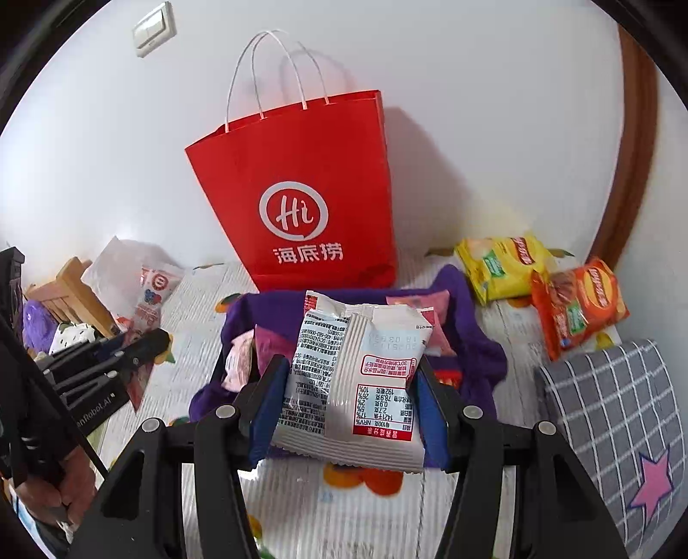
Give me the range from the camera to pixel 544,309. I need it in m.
0.285 m

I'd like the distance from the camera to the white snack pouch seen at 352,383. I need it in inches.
4.1 in

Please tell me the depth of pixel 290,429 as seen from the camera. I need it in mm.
98 mm

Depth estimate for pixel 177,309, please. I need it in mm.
449 mm

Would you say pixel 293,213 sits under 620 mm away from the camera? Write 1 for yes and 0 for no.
1

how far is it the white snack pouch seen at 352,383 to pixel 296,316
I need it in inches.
11.2 in

